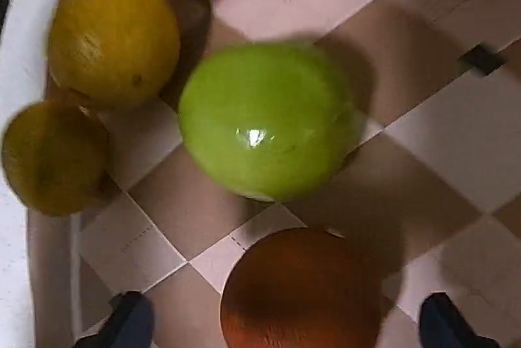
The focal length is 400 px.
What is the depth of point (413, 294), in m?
0.144
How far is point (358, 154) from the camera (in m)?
0.153
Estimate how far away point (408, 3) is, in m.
0.147
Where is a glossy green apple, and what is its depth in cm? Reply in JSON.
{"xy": [267, 116], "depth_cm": 11.5}
